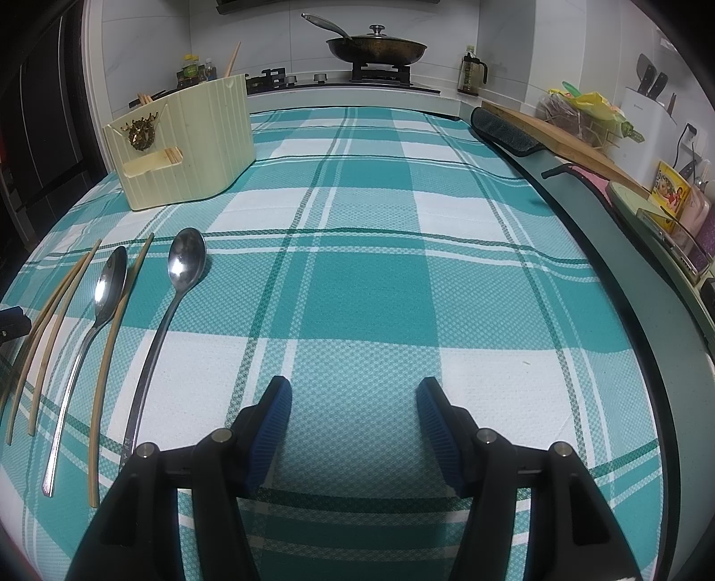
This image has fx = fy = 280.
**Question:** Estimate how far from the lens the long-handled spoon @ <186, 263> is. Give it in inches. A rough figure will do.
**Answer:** The camera is 6in from the long-handled spoon @ <186, 263>.

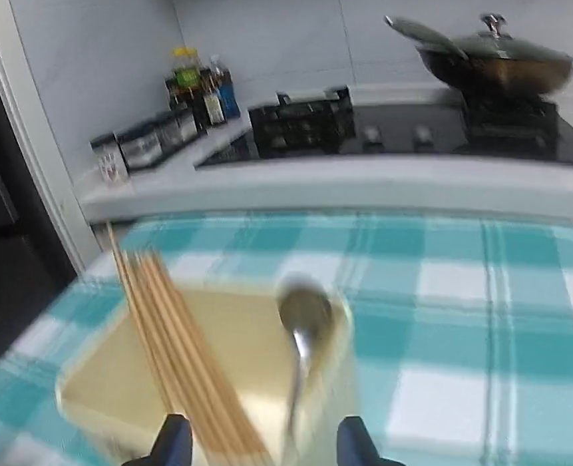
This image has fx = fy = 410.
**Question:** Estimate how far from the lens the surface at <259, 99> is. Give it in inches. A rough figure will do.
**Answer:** The camera is 46in from the surface at <259, 99>.

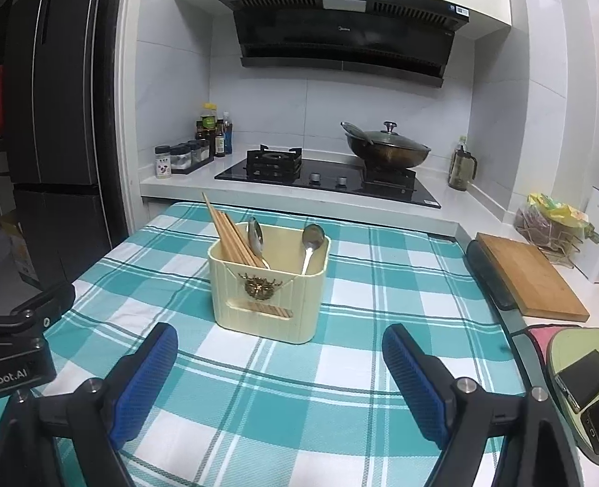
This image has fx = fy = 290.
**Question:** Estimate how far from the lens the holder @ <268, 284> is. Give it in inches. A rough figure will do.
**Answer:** The camera is 14in from the holder @ <268, 284>.

